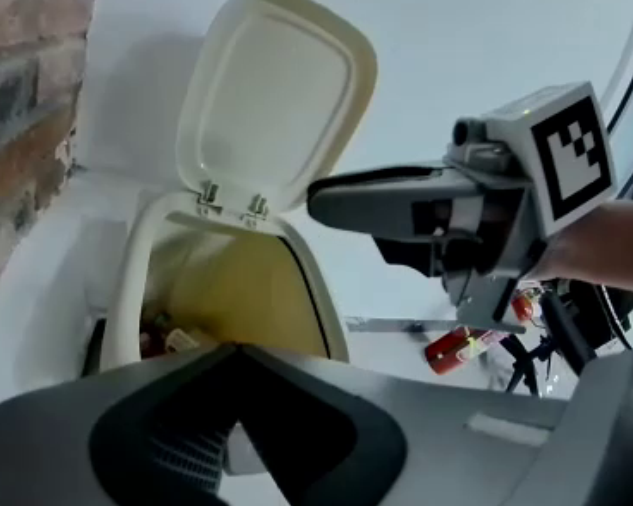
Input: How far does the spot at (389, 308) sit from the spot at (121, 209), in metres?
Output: Taking depth into account, the spot at (121, 209) and the spot at (389, 308) are 0.812 m apart.
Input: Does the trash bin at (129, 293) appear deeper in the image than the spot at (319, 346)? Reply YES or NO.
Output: NO.
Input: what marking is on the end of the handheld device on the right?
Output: a black and white square marker
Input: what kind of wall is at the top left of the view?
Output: it's a brick wall with reddish and grey bricks.
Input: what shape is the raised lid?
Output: it's roughly rectangular with rounded corners.
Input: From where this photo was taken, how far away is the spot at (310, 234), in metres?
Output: The spot at (310, 234) sits 0.487 m from the camera.
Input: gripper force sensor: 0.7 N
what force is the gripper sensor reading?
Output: 0.7 N
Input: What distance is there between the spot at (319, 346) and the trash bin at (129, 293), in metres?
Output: Measured point to point, the spot at (319, 346) and the trash bin at (129, 293) are 0.198 m apart.
